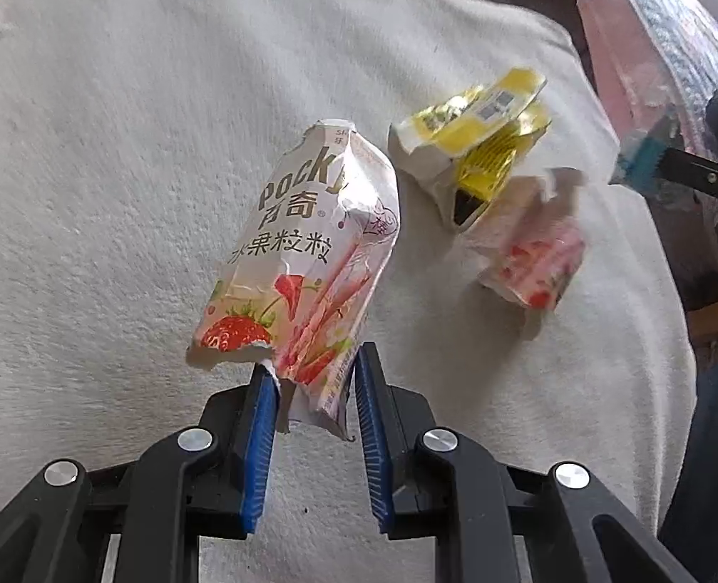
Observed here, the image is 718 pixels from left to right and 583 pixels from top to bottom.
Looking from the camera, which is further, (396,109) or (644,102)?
(644,102)

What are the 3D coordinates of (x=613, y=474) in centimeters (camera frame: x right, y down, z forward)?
(17.5, 12.8, 24.5)

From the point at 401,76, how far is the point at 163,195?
175mm

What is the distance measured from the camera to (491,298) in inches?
9.46

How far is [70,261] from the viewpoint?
0.16 meters

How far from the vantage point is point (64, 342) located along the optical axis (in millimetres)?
153

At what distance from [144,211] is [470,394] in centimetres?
18.4

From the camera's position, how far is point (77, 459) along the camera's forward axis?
5.64 inches

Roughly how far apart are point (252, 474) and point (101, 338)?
12.3 cm

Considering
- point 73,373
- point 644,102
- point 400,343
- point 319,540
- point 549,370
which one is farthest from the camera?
point 644,102

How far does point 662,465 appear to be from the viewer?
266mm

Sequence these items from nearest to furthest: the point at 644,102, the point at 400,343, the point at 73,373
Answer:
the point at 73,373 < the point at 400,343 < the point at 644,102

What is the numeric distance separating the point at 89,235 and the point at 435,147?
0.17m

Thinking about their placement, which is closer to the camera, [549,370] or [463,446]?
[463,446]

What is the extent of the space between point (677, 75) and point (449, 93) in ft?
1.42

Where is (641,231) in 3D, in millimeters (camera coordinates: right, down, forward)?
(250, -45, 326)

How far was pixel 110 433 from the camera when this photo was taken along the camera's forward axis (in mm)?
152

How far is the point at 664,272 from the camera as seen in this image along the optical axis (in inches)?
12.83

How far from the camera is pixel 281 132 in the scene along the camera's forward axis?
22.0cm

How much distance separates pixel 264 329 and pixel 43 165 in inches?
6.26

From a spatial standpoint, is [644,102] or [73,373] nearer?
[73,373]

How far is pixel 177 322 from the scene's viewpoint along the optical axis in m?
0.18

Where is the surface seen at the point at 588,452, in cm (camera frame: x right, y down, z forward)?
(14.8, 10.5, 24.1)
